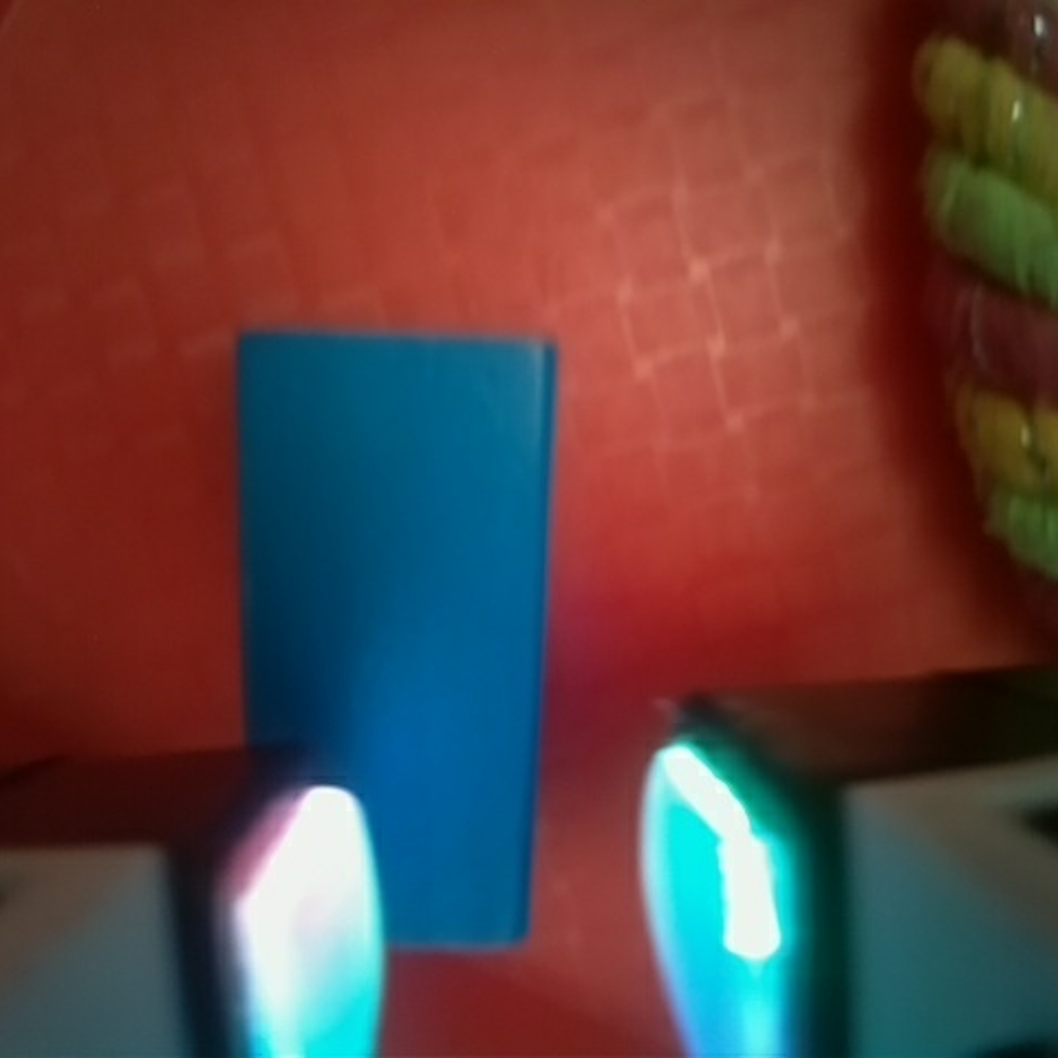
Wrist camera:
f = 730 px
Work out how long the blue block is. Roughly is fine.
approx. 6 cm
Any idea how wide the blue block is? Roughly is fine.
approx. 3 cm
